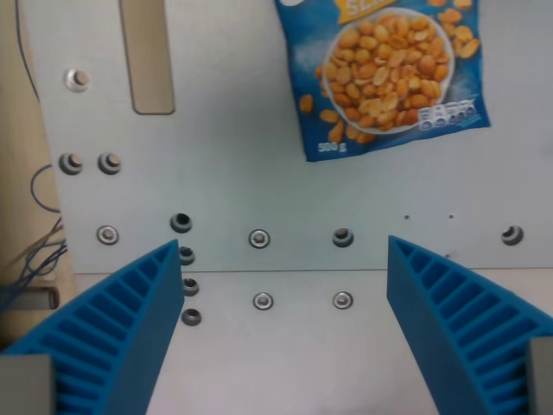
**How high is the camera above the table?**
39.7 centimeters

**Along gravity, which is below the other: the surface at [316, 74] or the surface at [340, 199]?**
the surface at [340, 199]

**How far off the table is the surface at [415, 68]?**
2.7 centimeters

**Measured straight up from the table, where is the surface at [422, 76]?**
2.7 centimeters

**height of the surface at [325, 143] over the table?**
2.1 centimeters

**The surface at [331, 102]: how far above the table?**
1.8 centimeters

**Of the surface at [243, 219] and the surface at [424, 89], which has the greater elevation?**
the surface at [424, 89]

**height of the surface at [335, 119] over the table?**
1.9 centimeters

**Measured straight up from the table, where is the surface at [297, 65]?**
1.9 centimeters

